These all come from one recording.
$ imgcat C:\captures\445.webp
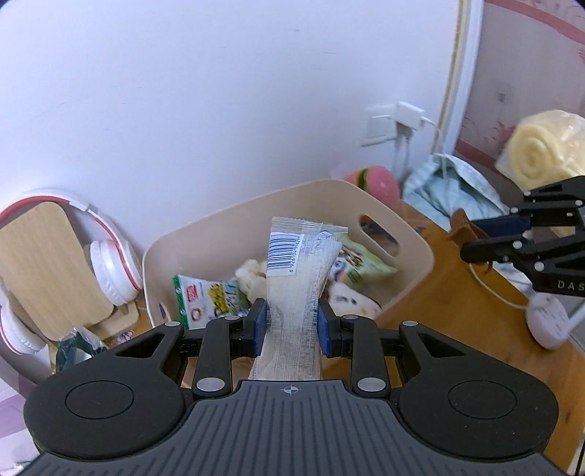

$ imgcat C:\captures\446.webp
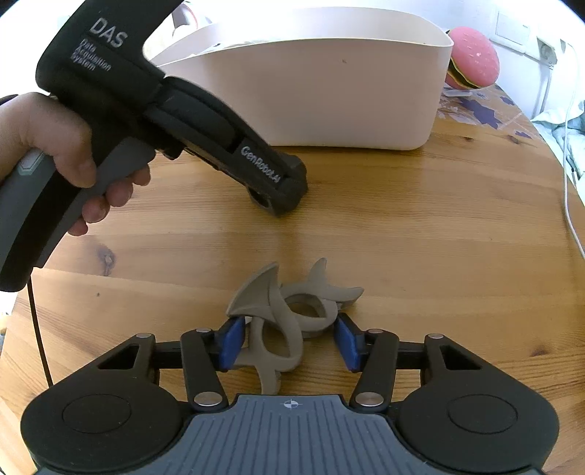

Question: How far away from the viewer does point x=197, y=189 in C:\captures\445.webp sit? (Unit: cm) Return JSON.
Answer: {"result_cm": 36.0}

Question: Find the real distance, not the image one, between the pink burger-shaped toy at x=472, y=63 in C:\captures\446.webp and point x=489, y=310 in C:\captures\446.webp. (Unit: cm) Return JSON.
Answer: {"result_cm": 30.1}

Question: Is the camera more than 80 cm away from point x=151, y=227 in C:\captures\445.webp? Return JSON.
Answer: {"result": false}

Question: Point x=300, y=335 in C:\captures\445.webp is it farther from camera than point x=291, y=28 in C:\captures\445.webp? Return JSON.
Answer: {"result": false}

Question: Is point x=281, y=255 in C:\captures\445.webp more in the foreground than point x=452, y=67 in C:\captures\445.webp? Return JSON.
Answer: {"result": true}

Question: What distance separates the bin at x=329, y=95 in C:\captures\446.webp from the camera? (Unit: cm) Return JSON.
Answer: {"result_cm": 19.4}

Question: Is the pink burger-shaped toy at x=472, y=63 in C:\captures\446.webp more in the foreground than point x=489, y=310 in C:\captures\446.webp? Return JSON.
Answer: {"result": false}

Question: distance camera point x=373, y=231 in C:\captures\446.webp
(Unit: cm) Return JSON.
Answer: {"result_cm": 20.4}

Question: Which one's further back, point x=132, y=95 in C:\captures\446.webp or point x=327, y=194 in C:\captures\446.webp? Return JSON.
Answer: {"result": "point x=327, y=194 in C:\\captures\\446.webp"}

